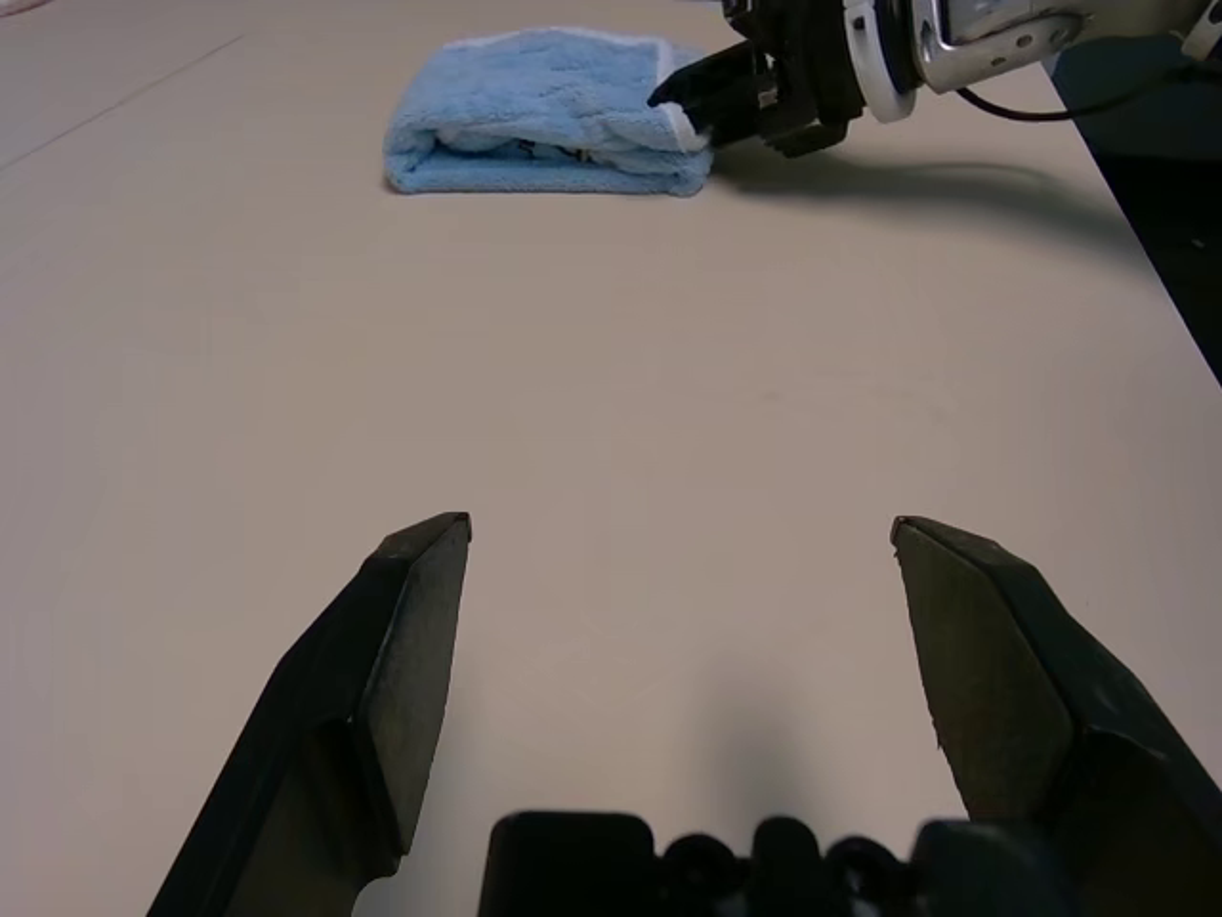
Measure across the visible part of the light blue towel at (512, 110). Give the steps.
Actual span ≈ 14.7 cm
Edges: (398, 109), (683, 113)
Span in pixels = √((683 − 398)² + (113 − 109)²) = 285 px
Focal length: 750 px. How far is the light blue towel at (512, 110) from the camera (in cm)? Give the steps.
Distance = focal length × actual span / span in pixels = 750 × 14.7 / 285 = 38.7 cm
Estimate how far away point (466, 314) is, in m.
0.303
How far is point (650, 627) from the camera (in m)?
0.197
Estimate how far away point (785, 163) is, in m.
0.396
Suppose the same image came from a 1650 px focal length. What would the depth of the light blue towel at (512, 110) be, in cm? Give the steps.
Distance = focal length × actual span / span in pixels = 1650 × 14.7 / 285 = 85.1 cm
